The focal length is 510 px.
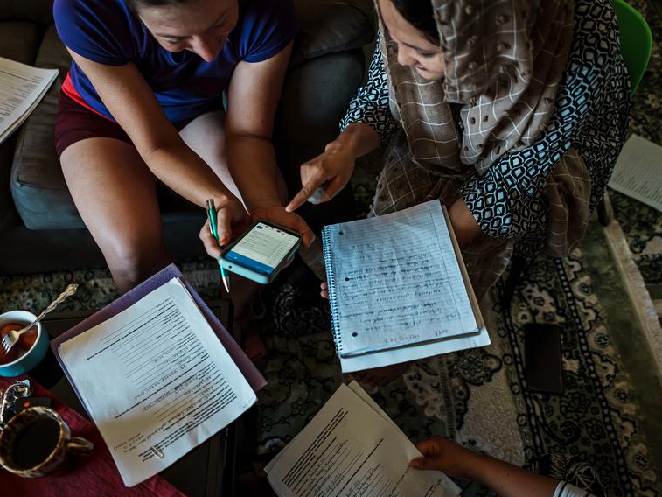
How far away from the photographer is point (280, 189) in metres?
1.29

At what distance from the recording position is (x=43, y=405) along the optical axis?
33.4 inches

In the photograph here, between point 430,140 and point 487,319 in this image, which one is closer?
point 430,140

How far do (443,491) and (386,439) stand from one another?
0.15m

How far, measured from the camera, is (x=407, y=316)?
36.2 inches

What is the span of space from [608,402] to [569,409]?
0.10m

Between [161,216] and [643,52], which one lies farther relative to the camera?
[161,216]

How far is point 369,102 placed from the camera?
3.83ft

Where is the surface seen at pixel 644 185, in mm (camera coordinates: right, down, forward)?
(1051, -212, 1713)

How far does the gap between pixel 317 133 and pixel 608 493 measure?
3.71 ft

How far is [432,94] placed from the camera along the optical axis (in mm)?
1016

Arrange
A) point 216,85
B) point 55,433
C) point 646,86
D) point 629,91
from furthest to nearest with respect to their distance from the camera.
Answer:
point 646,86
point 216,85
point 629,91
point 55,433

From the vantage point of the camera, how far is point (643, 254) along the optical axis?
1.58 m

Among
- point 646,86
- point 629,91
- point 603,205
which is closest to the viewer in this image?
point 629,91

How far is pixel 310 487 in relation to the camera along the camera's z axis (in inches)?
40.8

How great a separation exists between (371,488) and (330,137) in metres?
0.83

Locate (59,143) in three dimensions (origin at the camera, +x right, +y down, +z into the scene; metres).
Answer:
(-0.68, -0.26, 1.27)

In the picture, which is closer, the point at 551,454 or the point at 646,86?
the point at 551,454

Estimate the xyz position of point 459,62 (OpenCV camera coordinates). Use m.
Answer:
(0.19, -0.27, 0.74)

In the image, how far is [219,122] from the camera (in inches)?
53.3

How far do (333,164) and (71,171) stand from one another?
66 centimetres

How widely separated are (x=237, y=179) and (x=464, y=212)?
52 centimetres

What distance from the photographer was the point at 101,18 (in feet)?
3.42
